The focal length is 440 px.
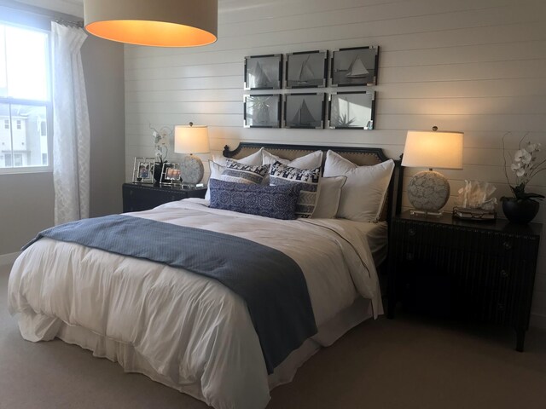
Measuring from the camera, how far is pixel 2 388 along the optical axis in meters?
2.24

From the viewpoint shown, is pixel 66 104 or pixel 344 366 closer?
pixel 344 366

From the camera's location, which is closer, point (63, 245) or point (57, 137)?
point (63, 245)

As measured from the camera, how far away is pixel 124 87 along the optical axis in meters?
5.29

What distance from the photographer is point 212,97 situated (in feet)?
15.2

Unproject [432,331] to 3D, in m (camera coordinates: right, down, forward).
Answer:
(1.11, 0.88, 3.08)

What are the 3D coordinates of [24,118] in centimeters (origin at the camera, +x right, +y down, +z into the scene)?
(-248, -86, 443)

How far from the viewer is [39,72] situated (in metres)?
4.52

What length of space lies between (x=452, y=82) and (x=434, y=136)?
1.87ft

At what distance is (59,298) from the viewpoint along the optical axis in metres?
2.55

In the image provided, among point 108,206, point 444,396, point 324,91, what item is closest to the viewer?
point 444,396

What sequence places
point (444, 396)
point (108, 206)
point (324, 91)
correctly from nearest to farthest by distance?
point (444, 396) < point (324, 91) < point (108, 206)

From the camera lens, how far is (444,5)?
335 cm

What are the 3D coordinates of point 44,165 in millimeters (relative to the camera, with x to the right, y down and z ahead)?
(-2383, -405, 4633)

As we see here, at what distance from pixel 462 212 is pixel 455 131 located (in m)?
0.63

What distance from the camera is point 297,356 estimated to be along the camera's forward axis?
249cm

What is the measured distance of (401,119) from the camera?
361 centimetres

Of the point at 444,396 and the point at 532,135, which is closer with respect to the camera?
the point at 444,396

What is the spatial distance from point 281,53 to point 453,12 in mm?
1510

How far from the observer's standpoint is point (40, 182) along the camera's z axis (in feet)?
14.9

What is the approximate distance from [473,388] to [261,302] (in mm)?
1306

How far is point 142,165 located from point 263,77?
1.74m

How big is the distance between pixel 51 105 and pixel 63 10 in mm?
953
